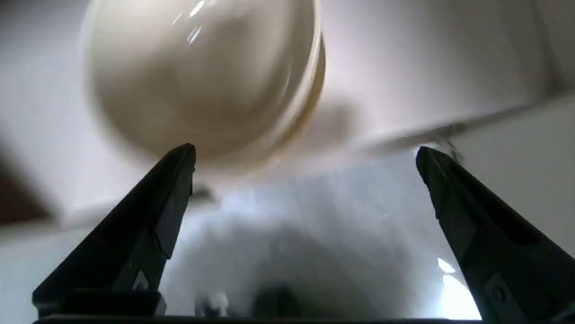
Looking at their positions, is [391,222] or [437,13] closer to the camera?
[437,13]

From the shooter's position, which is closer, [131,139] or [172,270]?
[131,139]

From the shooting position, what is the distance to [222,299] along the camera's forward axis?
0.689 metres

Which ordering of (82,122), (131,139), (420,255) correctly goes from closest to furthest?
(131,139)
(82,122)
(420,255)

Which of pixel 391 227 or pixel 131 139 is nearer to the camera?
pixel 131 139

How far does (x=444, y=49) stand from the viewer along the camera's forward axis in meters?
0.207

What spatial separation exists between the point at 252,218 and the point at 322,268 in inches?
7.42

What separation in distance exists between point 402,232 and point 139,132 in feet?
1.760

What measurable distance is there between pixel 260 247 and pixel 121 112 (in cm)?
53.2

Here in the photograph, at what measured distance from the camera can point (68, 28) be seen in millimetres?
300

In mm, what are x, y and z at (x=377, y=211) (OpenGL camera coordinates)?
(186, -101, -600)

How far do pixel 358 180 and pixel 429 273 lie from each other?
0.224 metres

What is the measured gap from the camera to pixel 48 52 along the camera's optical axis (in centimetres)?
29.8

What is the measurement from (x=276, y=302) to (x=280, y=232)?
0.156 metres

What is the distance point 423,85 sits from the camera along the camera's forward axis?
0.209m

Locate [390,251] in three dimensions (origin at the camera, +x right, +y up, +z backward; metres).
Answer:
(0.209, -0.180, -0.591)

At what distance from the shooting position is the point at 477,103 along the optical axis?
7.88 inches

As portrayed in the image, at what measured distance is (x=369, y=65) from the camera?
22.0 centimetres

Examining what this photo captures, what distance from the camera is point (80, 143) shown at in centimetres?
28.8

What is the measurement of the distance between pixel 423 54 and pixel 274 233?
0.522m

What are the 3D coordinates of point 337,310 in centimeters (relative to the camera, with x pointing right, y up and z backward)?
(10.8, -31.2, -61.9)

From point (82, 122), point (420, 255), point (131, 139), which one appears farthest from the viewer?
point (420, 255)

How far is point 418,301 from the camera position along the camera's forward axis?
575mm
